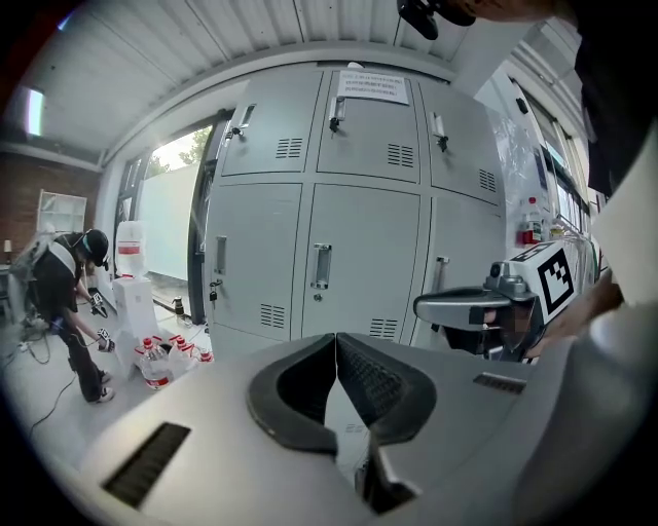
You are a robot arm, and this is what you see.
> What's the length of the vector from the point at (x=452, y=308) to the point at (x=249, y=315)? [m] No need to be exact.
0.45 meters.
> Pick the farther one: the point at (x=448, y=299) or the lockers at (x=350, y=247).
The lockers at (x=350, y=247).
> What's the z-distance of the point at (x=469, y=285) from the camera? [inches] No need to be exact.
13 inches.
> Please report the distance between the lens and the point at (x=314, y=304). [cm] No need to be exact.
38 centimeters.
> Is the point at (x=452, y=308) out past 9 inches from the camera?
No.
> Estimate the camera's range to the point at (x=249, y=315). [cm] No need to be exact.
39 centimeters.
